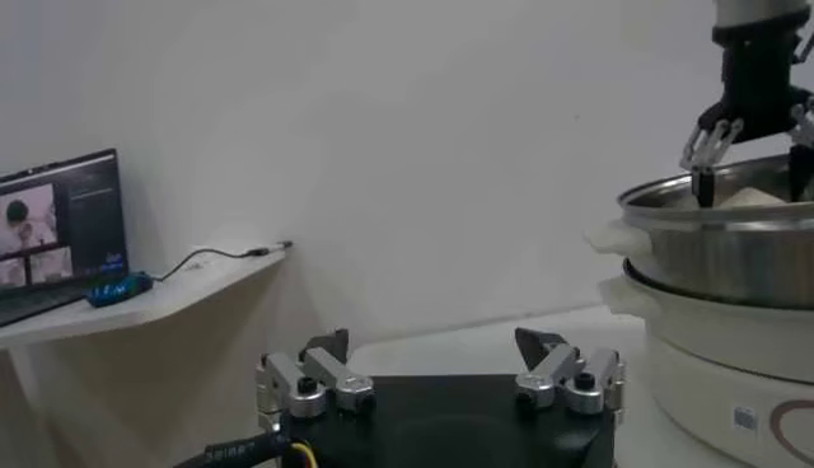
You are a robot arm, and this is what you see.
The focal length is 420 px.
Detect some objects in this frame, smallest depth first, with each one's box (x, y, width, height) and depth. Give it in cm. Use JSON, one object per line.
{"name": "white electric steamer pot", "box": [586, 156, 228, 312], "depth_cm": 30.7}
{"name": "blue computer mouse", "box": [85, 272, 69, 36], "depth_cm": 54.1}
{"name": "black laptop", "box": [0, 149, 128, 177], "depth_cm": 80.4}

